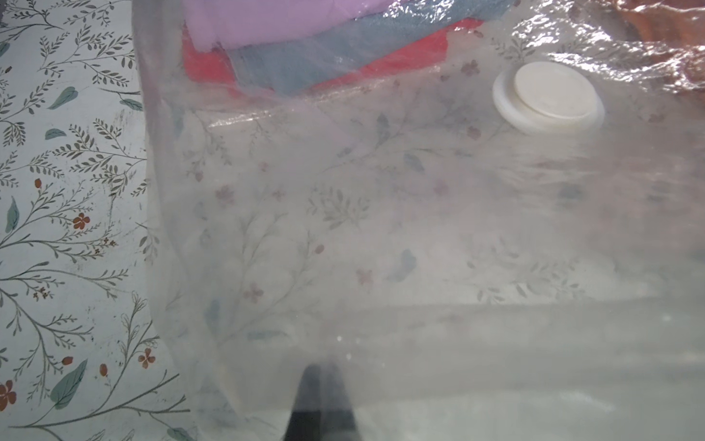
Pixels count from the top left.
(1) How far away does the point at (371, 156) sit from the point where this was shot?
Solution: 263 mm, roughly.
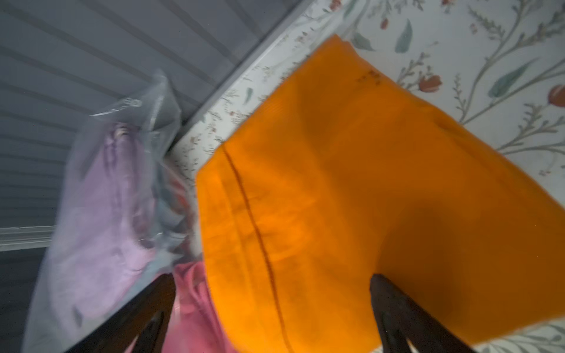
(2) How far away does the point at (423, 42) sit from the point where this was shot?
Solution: 180 mm, roughly.
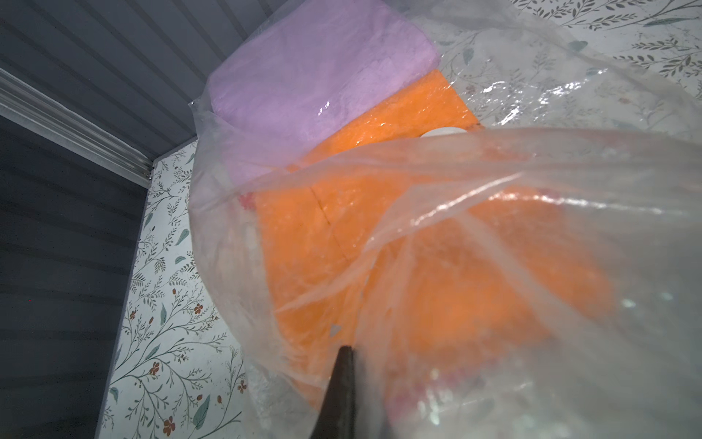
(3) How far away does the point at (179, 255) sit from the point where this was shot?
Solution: 400 mm, roughly.
